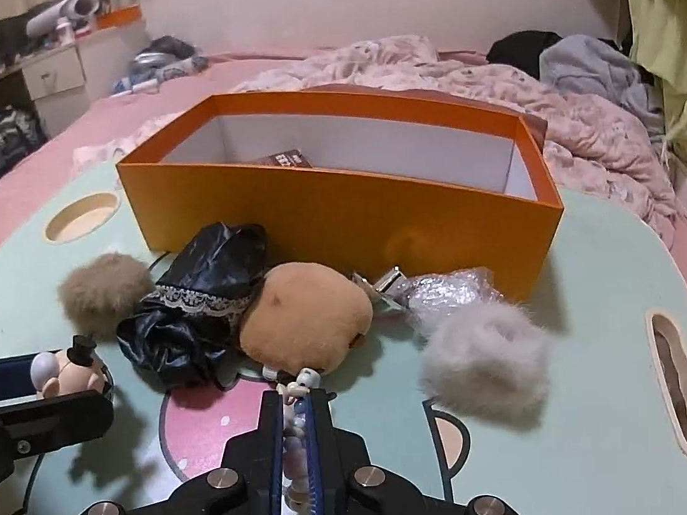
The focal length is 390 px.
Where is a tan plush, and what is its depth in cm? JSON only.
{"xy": [307, 318], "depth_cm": 15.2}
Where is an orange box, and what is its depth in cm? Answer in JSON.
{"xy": [418, 182], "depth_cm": 14.7}
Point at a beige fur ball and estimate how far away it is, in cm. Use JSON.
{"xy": [99, 292], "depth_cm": 17.7}
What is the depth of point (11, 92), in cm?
125.1
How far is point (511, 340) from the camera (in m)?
0.127
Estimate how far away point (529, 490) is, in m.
0.117
